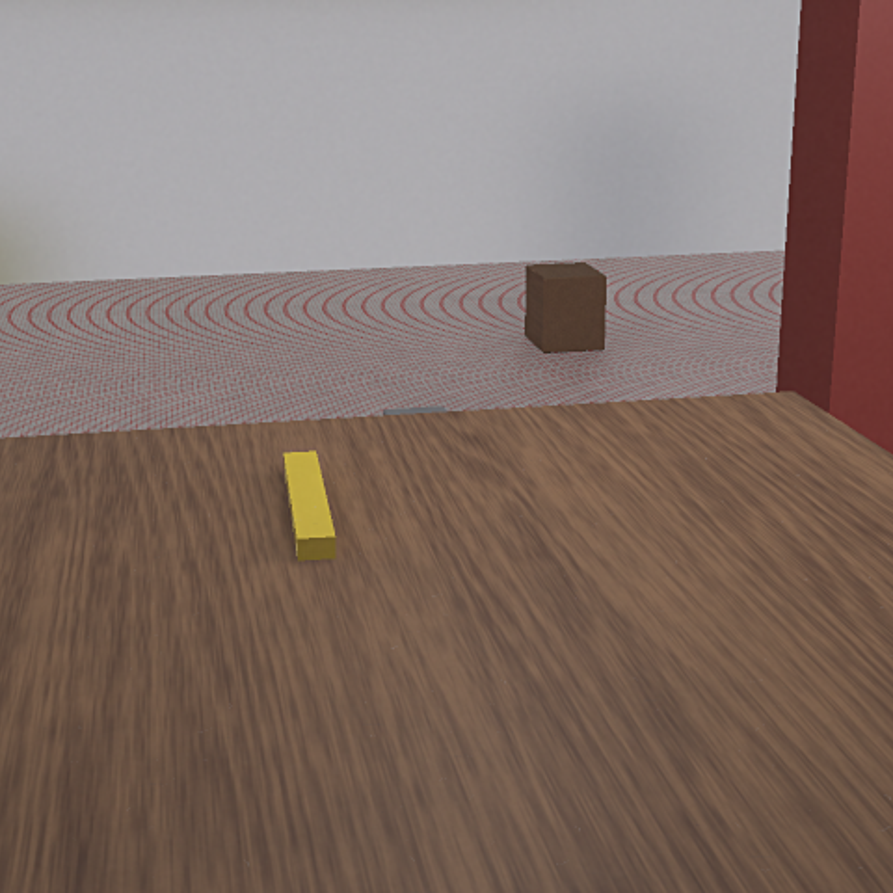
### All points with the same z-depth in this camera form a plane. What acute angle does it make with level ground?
roughly 72 deg

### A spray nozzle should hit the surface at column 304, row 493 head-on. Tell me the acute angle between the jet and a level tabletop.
roughly 90 deg

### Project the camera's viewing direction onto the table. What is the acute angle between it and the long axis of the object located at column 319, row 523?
roughly 9 deg

